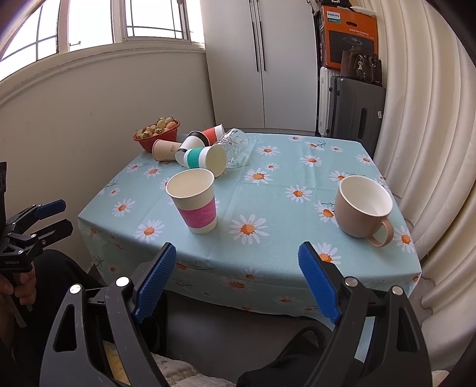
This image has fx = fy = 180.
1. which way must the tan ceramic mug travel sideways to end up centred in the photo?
Left
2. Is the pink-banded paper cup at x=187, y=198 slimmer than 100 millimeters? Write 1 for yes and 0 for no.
1
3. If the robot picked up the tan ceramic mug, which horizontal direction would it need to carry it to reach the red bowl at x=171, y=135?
Left
